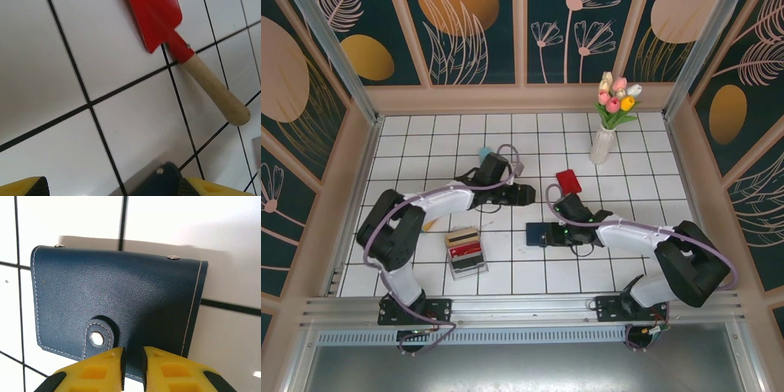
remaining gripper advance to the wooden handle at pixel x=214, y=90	0.14 meters
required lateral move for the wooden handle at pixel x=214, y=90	right
